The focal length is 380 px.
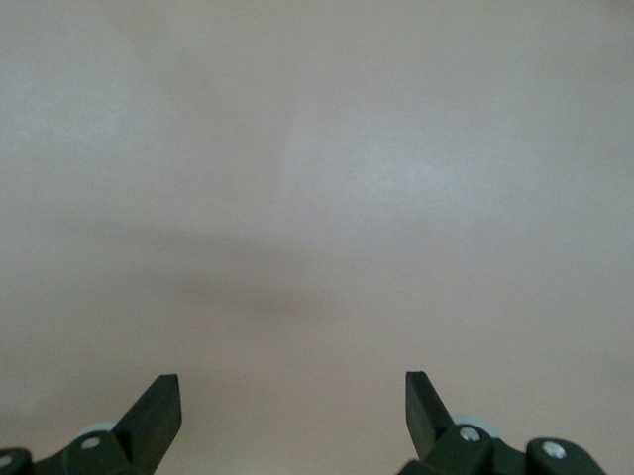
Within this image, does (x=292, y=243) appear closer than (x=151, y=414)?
No

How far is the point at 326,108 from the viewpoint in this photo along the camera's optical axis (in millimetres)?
592

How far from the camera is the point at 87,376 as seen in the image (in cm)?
65.7

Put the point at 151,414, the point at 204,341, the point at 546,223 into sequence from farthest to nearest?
1. the point at 204,341
2. the point at 546,223
3. the point at 151,414

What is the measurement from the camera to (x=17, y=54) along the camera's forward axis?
61.1cm

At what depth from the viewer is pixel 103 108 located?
611 mm

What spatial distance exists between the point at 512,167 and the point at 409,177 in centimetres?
15.8

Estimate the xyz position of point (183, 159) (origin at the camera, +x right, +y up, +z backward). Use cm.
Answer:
(-21.7, 12.7, -61.2)

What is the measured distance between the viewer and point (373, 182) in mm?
601

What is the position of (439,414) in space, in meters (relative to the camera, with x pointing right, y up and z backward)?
(0.036, -0.053, -0.116)

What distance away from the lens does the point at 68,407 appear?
2.183 feet

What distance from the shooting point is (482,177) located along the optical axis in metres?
0.590

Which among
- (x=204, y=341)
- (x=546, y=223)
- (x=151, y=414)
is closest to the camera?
(x=151, y=414)

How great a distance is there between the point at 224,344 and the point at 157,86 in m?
0.432

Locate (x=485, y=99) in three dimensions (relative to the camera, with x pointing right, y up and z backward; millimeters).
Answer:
(253, 212, -578)

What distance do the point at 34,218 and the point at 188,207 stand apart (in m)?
0.266

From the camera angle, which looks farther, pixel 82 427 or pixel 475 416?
pixel 82 427

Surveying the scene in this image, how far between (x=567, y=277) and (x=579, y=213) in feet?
0.334

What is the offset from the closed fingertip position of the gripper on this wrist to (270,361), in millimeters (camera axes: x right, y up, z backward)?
(-70, -145, -474)

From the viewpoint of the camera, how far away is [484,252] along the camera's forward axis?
60.1 cm

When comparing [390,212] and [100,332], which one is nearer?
[390,212]

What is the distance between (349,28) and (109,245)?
518 mm

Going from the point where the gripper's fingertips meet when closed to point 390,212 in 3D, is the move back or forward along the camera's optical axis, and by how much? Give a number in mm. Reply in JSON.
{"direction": "forward", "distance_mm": 440}

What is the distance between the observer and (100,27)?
599 millimetres

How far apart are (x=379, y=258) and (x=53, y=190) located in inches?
21.54

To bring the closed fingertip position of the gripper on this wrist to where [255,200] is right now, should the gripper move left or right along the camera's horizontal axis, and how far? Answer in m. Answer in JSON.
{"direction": "left", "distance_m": 0.092}

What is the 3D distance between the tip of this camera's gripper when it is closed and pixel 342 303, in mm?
463
